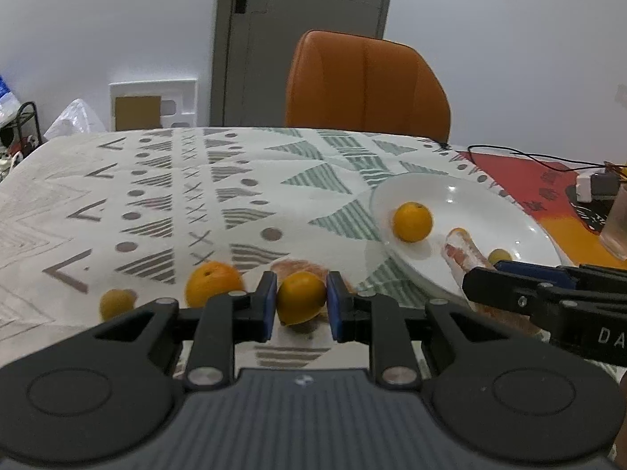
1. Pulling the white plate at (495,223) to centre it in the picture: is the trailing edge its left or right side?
right
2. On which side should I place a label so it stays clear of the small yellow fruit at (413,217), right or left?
left
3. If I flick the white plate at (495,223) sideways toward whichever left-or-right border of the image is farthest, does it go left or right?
left
